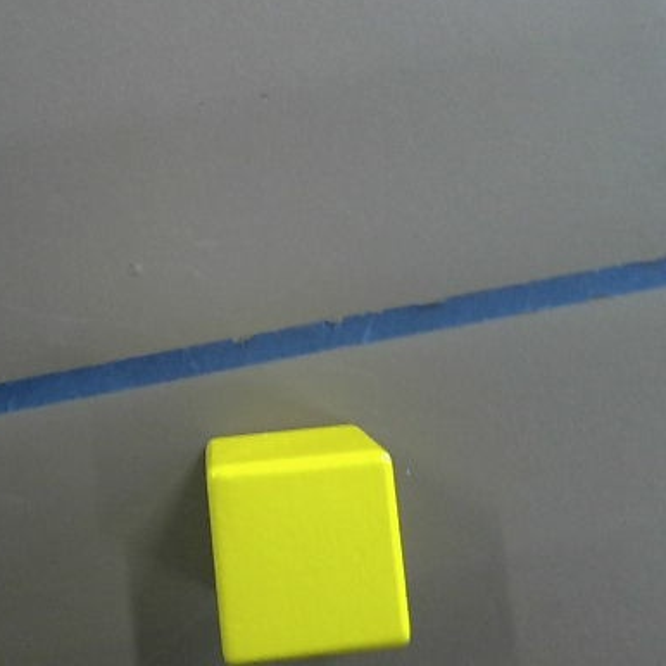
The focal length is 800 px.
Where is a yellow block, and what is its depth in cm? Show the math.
Location: (307, 542)
Edge pixels: (213, 553), (398, 533)
Span in the image = sqrt((398 - 213)**2 + (553 - 533)**2) = 186 px
Physical span ~ 4.8 cm
Distance = focal length * physical span / span in the image = 800 * 4.8 / 186 = 20.6 cm
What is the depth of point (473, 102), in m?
0.264
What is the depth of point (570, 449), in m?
0.255
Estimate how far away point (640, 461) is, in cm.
25.5
